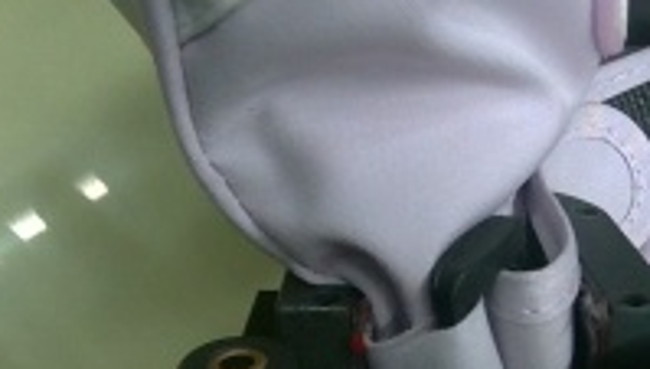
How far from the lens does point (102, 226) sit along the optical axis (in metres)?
0.23

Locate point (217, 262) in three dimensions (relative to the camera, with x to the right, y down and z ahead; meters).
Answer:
(-0.034, 0.025, 0.228)

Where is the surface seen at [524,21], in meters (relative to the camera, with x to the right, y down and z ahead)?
(0.020, -0.016, 0.070)

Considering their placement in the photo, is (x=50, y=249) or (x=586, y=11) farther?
(x=50, y=249)

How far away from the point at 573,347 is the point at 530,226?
14mm

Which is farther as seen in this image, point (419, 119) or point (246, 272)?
point (246, 272)

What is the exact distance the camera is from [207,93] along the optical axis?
0.07 meters

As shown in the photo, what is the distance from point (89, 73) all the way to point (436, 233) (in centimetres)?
19.8

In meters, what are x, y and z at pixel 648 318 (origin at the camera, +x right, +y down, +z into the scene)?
(0.034, 0.014, 0.071)

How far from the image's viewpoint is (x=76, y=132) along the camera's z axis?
0.24 m

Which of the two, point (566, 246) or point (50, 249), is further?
point (50, 249)

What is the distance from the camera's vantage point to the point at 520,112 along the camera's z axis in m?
0.07

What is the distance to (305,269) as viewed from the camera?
7.5 centimetres

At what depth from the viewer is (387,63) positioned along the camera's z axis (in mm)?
67

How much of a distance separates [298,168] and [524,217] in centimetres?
2.5

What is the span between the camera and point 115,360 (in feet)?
0.69

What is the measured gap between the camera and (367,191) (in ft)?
0.23

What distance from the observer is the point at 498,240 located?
0.07 meters

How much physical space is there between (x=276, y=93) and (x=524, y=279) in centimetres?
3.2

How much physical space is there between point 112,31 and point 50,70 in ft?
0.08
